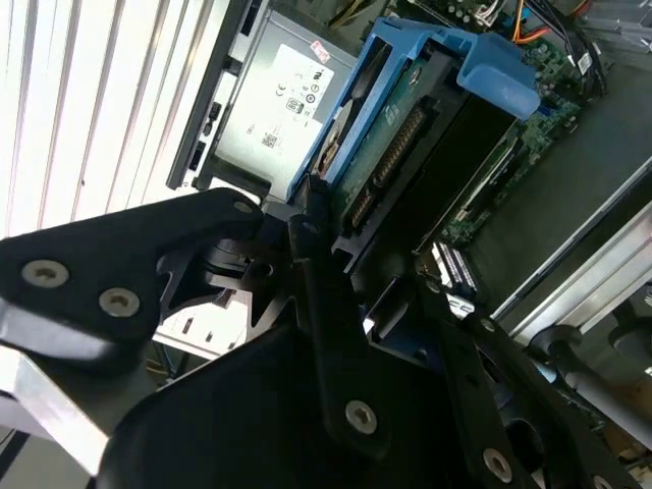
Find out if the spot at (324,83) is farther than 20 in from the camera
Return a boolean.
False

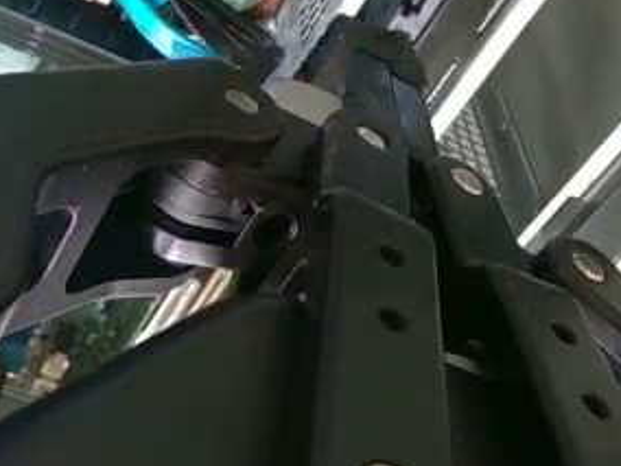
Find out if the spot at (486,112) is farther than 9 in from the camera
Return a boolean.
True

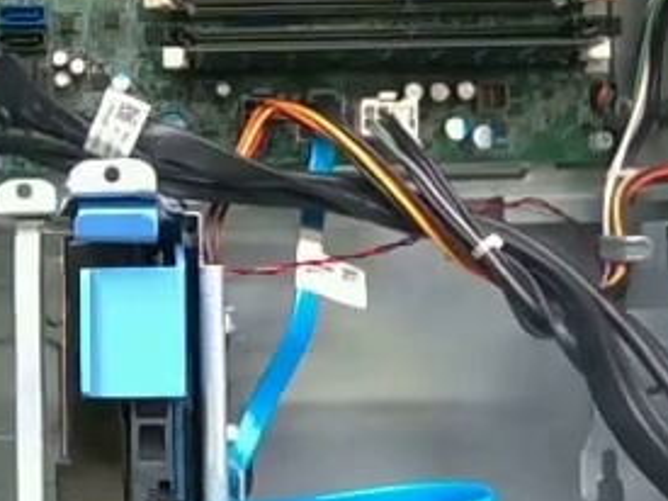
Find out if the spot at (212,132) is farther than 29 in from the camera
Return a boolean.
False

